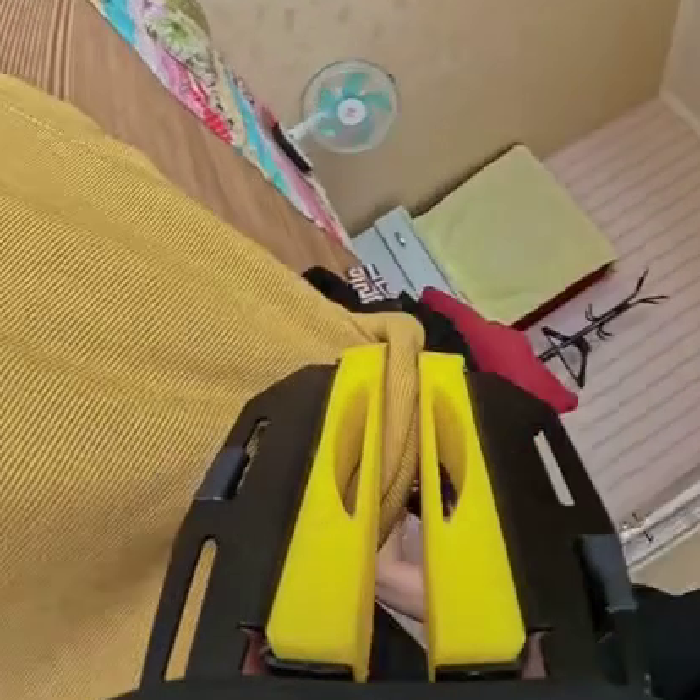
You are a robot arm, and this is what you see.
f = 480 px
### What's the camera depth reading for the surface at x=369, y=132? In cm, please.
211

### What's the camera depth reading for the surface at x=612, y=22? In cm, please.
242

### What's the camera depth reading for the surface at x=508, y=173? In cm, please.
325

### What's the camera depth reading for the surface at x=384, y=38? In cm, please.
213

### What's the camera depth reading for the surface at x=658, y=423? In cm, please.
289

### What's the camera depth reading for the surface at x=445, y=39? In cm, please.
226

### Give me the range from the camera to the surface at x=489, y=139. In cm, please.
314

### What is the true 3D distance from the surface at x=508, y=173 to the surface at x=489, y=139? In cm, please.
29

